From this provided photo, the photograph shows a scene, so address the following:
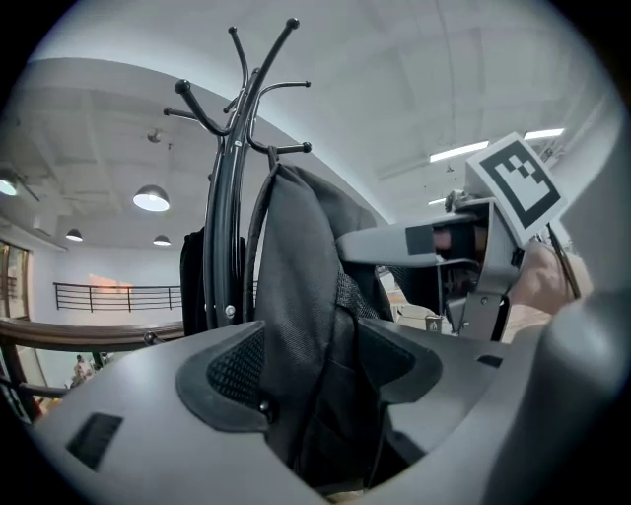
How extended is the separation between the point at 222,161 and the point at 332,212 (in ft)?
0.64

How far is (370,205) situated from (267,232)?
2.46 metres

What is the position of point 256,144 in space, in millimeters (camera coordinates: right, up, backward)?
(-99, 183, -215)

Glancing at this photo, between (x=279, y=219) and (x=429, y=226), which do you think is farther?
(x=279, y=219)

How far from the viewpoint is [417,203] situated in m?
4.37

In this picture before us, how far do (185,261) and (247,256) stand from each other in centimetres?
13.5

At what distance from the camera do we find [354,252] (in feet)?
0.37

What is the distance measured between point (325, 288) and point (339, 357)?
2.16 inches

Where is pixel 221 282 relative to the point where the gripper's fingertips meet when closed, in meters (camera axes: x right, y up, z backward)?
(-0.120, 0.015, -0.051)

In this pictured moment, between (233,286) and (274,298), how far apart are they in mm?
81

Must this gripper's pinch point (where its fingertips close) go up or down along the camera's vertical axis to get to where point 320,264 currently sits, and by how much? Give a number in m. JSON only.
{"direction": "up", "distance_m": 0.043}

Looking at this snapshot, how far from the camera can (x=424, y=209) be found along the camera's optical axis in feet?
14.26

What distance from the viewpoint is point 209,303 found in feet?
0.52

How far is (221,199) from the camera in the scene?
0.589 ft

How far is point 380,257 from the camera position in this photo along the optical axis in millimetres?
106

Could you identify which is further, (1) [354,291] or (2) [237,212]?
(2) [237,212]

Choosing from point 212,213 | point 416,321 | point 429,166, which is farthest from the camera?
point 429,166

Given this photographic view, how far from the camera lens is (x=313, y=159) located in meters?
1.21

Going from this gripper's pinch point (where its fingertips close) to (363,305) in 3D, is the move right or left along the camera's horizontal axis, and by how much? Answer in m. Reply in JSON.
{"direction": "right", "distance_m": 0.030}

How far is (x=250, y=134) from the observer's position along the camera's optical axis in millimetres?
213

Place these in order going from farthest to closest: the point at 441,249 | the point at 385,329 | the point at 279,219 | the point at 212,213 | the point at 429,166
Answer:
the point at 429,166, the point at 212,213, the point at 279,219, the point at 441,249, the point at 385,329

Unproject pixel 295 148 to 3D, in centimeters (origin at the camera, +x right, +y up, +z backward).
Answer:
(-3.3, 17.9, -23.0)

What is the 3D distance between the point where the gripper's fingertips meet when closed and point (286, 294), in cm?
3.5

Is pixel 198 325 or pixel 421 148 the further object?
pixel 421 148

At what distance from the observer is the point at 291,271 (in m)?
0.12

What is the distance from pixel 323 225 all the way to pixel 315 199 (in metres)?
0.04

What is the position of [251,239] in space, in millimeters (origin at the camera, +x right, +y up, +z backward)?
(-69, 13, -157)
